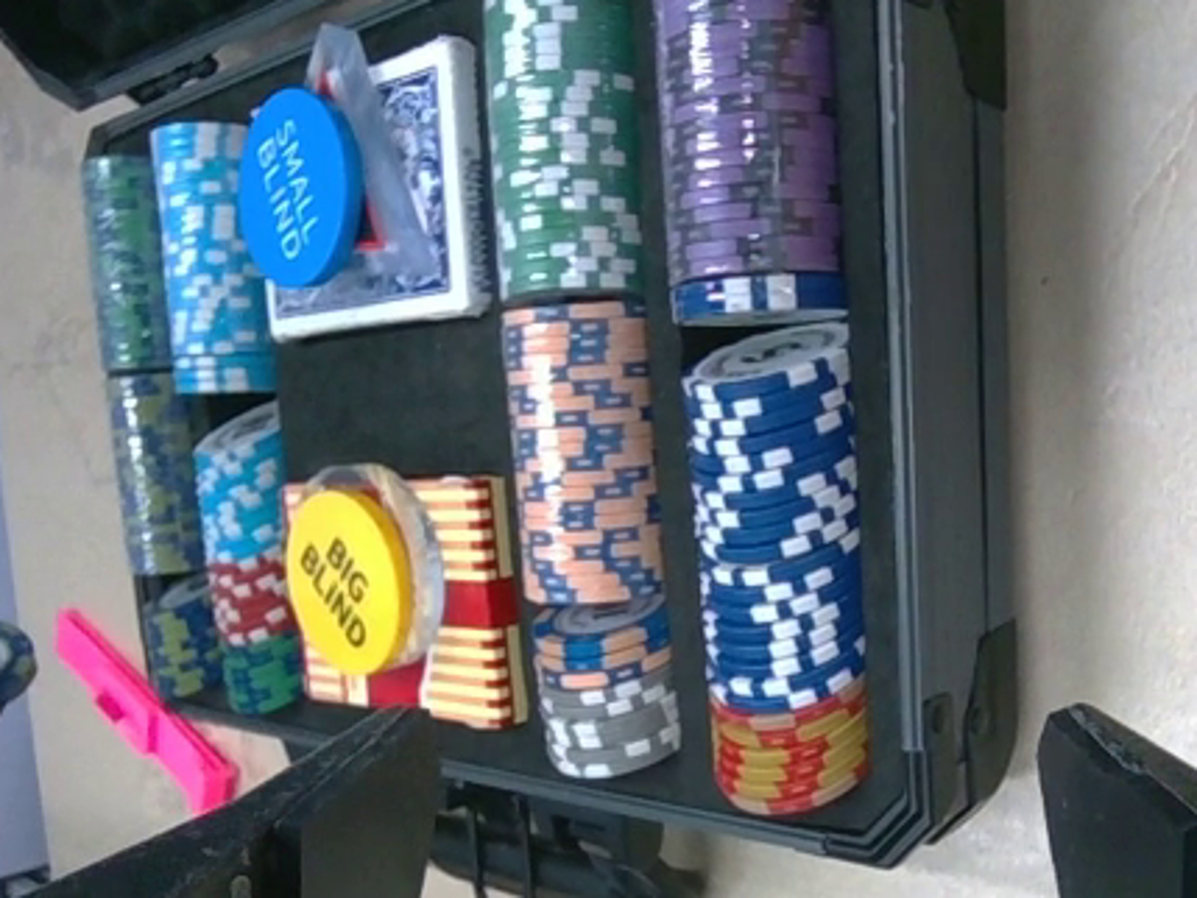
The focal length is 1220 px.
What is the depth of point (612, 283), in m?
0.267
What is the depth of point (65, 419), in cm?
57.3
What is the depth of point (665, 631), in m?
0.283
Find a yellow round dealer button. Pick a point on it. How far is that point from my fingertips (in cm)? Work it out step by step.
Where the fingertips would meet: pixel (737, 729), depth: about 15.0 cm
Yellow round dealer button: pixel (347, 573), depth: about 31.8 cm
Ahead = object depth - fingertip depth = 31.8 - 15.0 = 16.8 cm
Right of the fingertips: about -10.4 cm
Down from the fingertips: about -2.4 cm
Distance = sqrt(ahead^2 + right^2 + down^2) = sqrt(16.8^2 + (-10.4)^2 + (-2.4)^2) = 19.9 cm
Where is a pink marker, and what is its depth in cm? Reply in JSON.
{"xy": [191, 765], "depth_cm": 52.9}
